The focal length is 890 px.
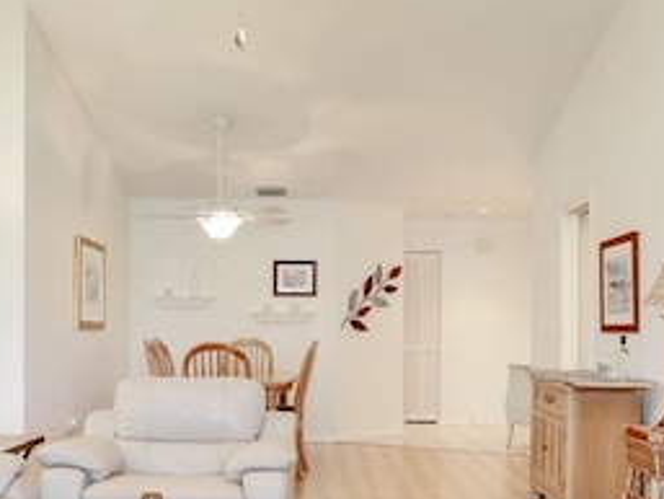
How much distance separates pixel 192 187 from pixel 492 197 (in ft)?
9.76

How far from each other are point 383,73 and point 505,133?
1.37 metres

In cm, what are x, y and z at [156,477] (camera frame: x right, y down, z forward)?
(-84, 109, 409)

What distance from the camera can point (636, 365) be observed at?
533cm

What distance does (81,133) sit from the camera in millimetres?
6887

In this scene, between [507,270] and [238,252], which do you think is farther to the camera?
[507,270]

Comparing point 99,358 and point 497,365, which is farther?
point 497,365

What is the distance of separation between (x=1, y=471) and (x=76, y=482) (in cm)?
50

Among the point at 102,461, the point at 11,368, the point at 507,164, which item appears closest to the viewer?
the point at 102,461

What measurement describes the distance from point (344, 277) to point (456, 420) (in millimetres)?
2687

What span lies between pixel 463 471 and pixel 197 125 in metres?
3.52

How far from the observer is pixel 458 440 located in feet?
29.5

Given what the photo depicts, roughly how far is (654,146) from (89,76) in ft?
12.5

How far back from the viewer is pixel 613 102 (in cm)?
591

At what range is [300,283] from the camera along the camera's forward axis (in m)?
8.97

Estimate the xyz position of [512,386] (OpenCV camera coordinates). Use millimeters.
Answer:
(1625, 1271, 8190)

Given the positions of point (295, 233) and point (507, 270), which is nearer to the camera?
point (295, 233)

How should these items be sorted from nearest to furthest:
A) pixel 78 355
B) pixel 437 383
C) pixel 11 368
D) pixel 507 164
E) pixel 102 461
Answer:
pixel 102 461 < pixel 11 368 < pixel 78 355 < pixel 507 164 < pixel 437 383

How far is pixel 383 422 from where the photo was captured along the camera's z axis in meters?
9.19

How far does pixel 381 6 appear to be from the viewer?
569 cm

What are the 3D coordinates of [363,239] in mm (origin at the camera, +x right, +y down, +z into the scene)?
(292, -76, 9234)

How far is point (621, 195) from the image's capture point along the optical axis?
18.8ft

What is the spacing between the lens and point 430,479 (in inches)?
265
